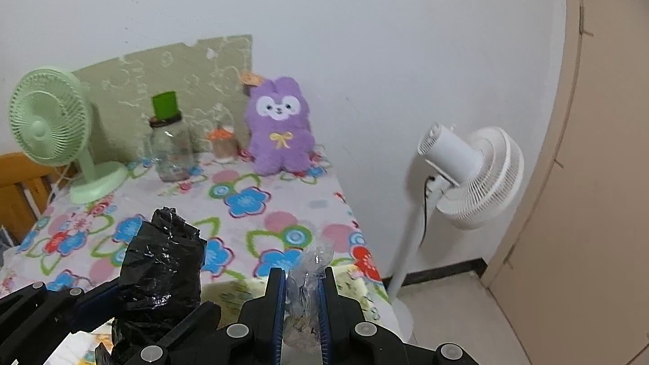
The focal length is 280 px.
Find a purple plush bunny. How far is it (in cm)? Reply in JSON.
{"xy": [278, 112], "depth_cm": 54.3}
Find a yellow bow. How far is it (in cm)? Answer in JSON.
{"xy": [280, 138], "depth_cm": 54.0}
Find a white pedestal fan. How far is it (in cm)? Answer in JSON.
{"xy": [478, 179], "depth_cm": 55.9}
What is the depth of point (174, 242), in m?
0.119
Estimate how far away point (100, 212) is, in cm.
46.7
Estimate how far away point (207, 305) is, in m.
0.120
